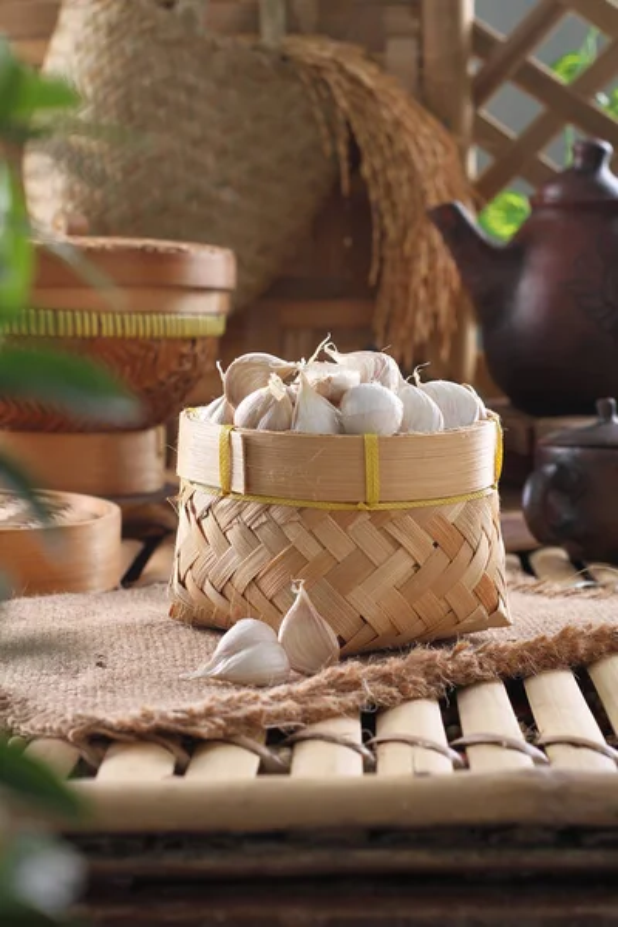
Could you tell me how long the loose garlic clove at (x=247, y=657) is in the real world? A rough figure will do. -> roughly 4 cm
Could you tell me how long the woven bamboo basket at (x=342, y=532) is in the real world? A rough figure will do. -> roughly 13 cm
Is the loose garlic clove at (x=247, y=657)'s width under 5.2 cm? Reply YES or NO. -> YES
